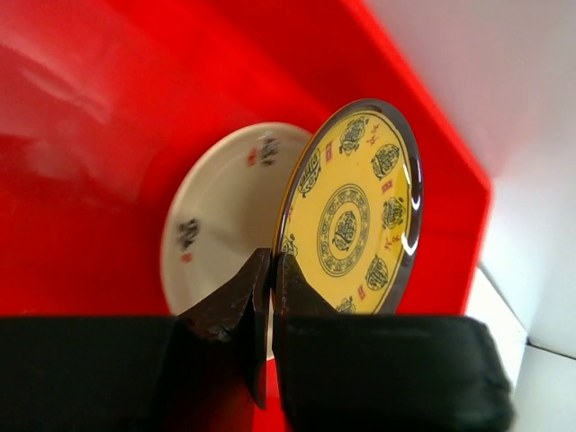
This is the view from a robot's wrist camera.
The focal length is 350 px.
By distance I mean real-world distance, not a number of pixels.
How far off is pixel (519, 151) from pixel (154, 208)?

around 28.2 cm

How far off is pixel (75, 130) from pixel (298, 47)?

around 14.0 cm

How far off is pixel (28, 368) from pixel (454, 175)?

around 34.4 cm

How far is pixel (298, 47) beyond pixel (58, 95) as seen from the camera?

around 6.5 cm

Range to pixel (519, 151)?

around 28.5 cm

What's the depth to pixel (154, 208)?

around 19.5 cm

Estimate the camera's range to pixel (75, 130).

around 16.6 cm

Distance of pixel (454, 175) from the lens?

around 32.3 cm

